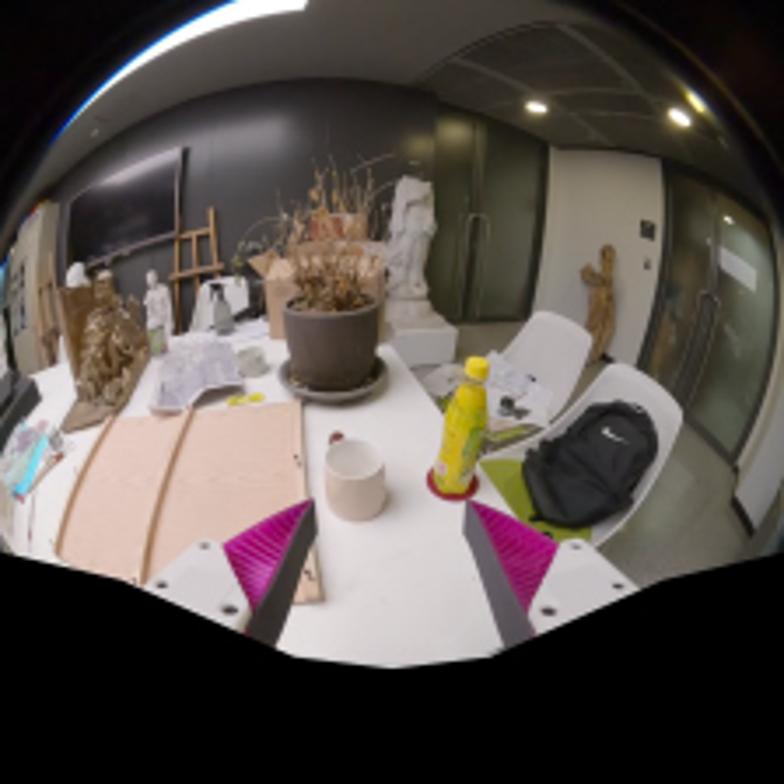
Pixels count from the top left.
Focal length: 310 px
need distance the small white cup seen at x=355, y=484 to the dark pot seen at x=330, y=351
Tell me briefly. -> About 330 mm.
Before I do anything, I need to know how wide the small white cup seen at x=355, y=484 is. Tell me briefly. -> Something like 75 mm.
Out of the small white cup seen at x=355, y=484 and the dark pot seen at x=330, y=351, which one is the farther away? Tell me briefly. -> That's the dark pot.
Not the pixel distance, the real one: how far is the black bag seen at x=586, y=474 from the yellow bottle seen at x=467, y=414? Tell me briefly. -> Just about 610 mm.
